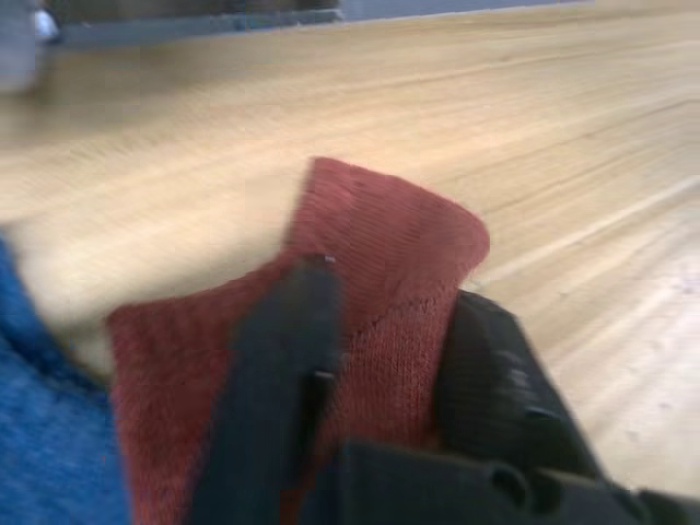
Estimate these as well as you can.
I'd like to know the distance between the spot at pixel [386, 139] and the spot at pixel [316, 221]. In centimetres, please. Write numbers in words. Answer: seven centimetres
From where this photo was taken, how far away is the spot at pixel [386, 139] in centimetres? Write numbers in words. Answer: eighteen centimetres
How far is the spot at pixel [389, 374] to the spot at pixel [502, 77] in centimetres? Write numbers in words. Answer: nineteen centimetres
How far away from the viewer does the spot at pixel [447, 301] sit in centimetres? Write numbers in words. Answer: ten centimetres
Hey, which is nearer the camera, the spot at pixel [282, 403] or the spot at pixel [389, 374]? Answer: the spot at pixel [282, 403]
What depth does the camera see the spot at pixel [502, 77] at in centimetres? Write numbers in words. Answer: twenty-two centimetres
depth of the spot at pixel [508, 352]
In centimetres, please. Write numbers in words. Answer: eight centimetres
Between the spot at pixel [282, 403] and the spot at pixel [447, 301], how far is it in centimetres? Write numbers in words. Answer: five centimetres
